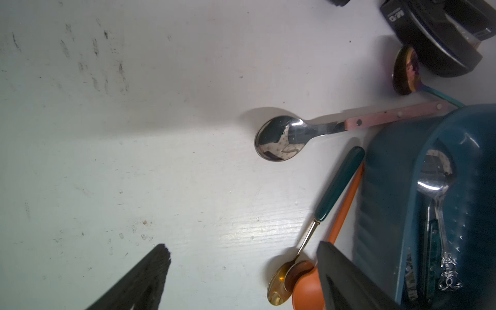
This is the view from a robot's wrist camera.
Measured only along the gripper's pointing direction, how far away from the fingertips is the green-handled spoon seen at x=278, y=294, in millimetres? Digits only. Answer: 46
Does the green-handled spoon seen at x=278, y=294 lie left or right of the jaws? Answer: right
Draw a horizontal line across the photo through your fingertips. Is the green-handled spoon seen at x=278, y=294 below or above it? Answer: below
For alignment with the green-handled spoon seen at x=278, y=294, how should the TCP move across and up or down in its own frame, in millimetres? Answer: right 36, down 135
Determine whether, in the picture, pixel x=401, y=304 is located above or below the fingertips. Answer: below
